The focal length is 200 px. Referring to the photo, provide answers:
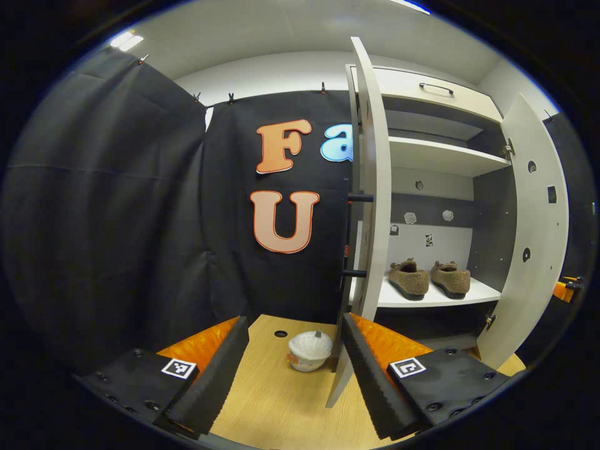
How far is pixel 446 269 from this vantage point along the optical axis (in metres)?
0.472

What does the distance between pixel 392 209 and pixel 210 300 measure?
0.984 m

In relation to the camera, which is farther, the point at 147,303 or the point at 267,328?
the point at 267,328

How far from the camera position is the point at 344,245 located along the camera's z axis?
0.863 metres

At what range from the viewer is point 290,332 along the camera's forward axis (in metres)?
0.755

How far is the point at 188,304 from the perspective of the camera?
2.434 ft

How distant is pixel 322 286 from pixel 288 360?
46.5cm

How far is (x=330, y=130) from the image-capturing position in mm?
863

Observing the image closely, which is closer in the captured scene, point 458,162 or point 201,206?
point 458,162

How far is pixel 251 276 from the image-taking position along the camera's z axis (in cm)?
97.1

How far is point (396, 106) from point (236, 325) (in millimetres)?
743

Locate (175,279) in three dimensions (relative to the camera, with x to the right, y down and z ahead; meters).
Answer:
(-0.541, 0.271, 0.723)

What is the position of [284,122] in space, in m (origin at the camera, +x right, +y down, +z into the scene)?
(-0.075, -0.602, 0.911)

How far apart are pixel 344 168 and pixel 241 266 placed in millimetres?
744

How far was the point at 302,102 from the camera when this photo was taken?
0.903m

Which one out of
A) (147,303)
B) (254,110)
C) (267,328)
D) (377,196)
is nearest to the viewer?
(377,196)

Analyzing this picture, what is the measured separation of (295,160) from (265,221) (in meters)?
0.355

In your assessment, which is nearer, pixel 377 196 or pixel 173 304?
pixel 377 196

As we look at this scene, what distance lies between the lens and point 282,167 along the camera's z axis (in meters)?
0.902

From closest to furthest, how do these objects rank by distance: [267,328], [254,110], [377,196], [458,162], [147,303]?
1. [377,196]
2. [458,162]
3. [147,303]
4. [267,328]
5. [254,110]

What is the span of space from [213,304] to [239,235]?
1.454ft

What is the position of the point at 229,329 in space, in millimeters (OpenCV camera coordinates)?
(-48, 81, 113)

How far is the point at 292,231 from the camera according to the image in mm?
906
